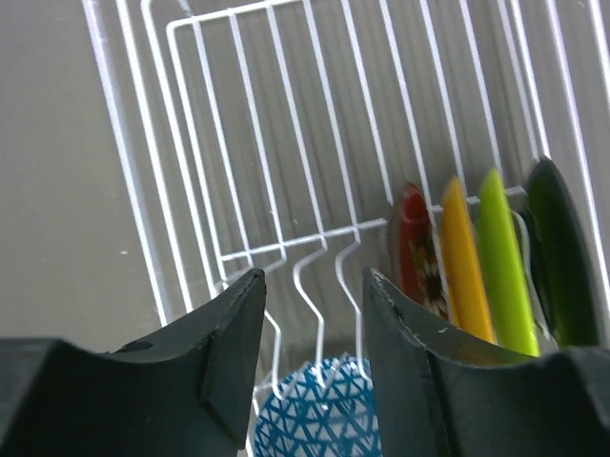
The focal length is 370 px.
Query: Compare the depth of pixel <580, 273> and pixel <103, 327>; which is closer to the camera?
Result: pixel <580, 273>
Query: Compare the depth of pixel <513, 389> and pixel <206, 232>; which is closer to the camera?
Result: pixel <513, 389>
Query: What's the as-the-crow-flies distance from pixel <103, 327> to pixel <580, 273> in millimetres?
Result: 344
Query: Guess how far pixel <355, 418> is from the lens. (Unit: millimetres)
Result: 285
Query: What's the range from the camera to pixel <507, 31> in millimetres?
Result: 313
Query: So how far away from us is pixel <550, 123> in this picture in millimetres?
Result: 316
